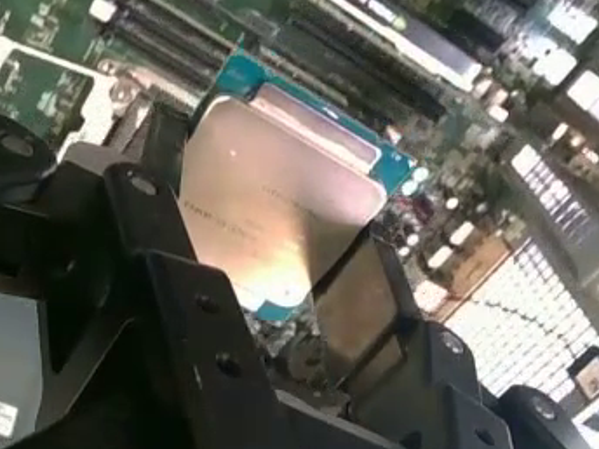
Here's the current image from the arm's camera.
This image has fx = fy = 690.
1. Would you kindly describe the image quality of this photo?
Somewhat blurry, with overexposed bright spots.
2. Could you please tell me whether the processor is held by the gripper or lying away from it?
The processor is held between the black gripper fingers.
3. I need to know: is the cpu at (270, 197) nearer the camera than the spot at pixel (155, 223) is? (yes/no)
no
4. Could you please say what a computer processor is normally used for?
Running a computer's instructions and calculations.
